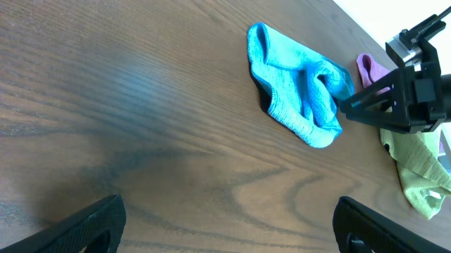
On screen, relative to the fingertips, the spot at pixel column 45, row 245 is lower.
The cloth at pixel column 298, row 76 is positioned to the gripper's right.
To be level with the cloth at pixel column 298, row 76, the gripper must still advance 29.7 centimetres.
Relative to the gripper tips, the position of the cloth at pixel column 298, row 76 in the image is higher.
